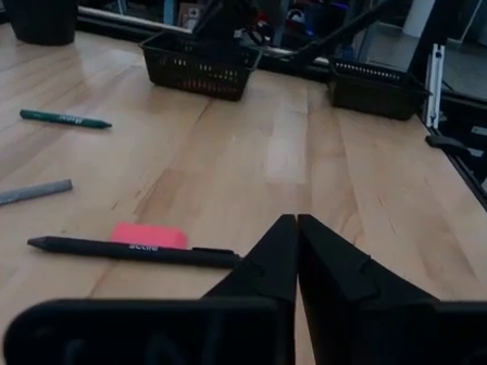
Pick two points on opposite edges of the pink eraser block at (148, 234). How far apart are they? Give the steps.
Real size ≈ 5.1 cm
Edge pixels: (113, 231), (186, 239)
Size in the image = √((186 − 113)² + (239 − 231)²) = 73 px
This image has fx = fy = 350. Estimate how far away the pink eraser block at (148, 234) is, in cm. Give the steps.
Distance = focal length × real size ÷ size in the image = 350 × 5.1 ÷ 73 = 24.5 cm
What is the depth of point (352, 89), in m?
0.54
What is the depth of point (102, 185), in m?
0.29
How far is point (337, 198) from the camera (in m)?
0.35
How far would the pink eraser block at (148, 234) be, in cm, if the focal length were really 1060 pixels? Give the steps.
Distance = focal length × real size ÷ size in the image = 1060 × 5.1 ÷ 73 = 74.1 cm
